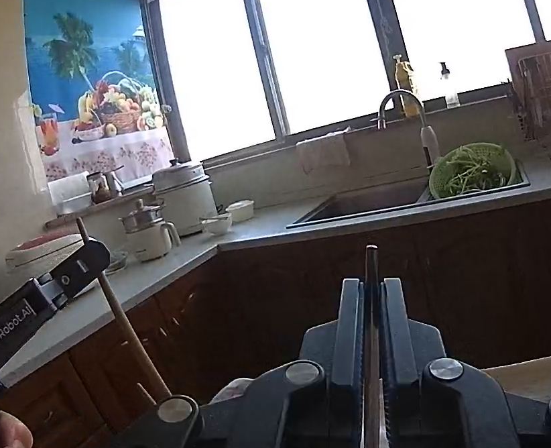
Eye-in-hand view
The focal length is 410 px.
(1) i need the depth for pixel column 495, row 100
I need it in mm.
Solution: Roughly 1377 mm.
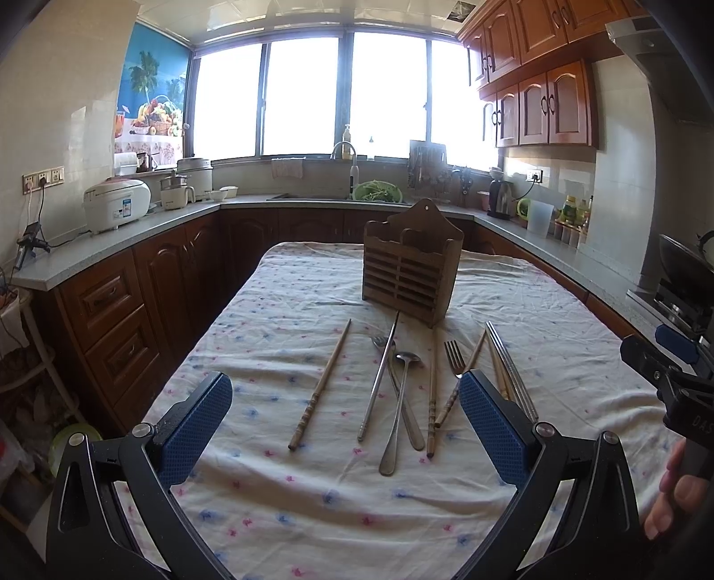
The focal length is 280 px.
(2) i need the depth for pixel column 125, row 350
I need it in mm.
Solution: Roughly 739 mm.
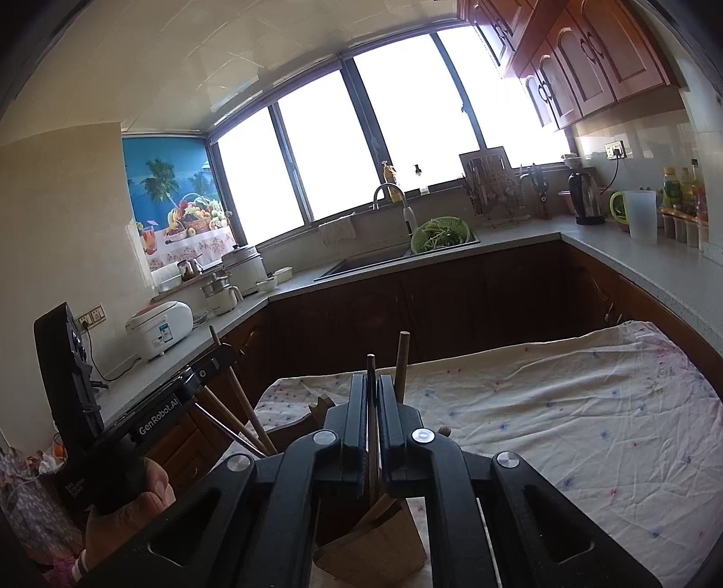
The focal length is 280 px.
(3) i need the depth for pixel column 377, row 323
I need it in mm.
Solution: Roughly 1284 mm.
